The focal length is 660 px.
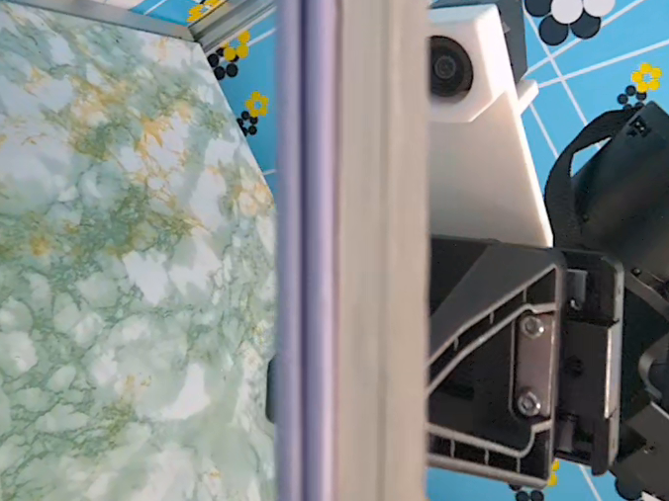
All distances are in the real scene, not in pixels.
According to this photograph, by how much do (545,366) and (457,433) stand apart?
33 millimetres

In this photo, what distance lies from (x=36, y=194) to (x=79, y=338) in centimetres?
9.7

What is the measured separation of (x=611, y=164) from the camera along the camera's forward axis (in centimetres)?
27.3

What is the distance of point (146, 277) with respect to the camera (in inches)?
20.32

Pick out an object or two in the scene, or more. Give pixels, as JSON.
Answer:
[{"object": "calendar", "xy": [349, 222]}]

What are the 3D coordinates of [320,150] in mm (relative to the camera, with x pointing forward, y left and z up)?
(54, 1, 8)

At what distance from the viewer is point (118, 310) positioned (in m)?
0.47

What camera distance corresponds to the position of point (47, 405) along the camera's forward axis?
380mm

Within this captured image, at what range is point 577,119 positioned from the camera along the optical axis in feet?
2.61

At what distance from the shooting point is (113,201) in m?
0.52

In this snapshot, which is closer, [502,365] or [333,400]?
[333,400]

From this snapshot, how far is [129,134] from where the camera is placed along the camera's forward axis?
0.58 meters

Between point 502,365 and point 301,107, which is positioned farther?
point 502,365

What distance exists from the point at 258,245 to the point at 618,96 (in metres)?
0.45

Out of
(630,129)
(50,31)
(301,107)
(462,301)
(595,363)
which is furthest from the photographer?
(50,31)

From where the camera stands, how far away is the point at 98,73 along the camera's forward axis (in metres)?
0.58

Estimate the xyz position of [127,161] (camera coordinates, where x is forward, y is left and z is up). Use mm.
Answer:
(560, 176, 74)
